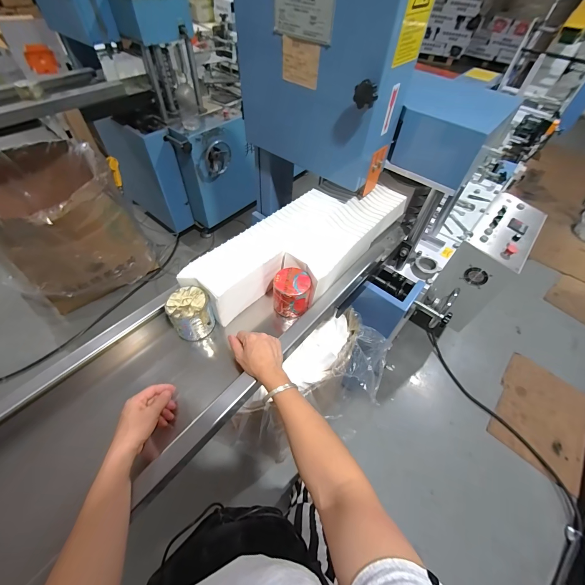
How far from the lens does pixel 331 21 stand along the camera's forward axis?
1.729 feet

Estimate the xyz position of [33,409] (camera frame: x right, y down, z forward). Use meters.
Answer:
(-0.485, 0.219, 0.523)

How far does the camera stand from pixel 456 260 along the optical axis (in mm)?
1190

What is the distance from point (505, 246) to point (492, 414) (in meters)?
0.81

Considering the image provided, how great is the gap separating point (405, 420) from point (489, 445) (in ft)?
1.16

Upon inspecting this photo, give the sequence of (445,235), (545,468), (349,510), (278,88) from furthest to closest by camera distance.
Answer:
1. (545,468)
2. (445,235)
3. (278,88)
4. (349,510)

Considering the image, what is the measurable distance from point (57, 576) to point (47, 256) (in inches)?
54.26

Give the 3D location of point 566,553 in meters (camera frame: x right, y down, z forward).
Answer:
(1.012, 0.963, 1.029)

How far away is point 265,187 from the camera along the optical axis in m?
0.97

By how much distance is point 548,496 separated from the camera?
3.707 feet

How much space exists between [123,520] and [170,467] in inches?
3.12

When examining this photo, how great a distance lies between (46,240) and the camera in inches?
48.52

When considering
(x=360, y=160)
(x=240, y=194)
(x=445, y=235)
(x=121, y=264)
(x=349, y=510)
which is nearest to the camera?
(x=349, y=510)

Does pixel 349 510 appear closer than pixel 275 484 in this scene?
Yes

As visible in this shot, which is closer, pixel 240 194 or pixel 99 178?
pixel 99 178

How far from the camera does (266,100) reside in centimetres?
77.8

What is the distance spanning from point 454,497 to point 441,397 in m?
0.41

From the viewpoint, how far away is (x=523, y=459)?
120.6 centimetres

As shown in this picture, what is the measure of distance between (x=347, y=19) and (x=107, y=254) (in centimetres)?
150.6

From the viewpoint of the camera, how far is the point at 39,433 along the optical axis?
0.53 meters

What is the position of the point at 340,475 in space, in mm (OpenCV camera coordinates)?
(59, 228, 347)

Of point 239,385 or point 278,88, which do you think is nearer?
point 239,385

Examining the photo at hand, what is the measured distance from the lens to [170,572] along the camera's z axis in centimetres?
37.2
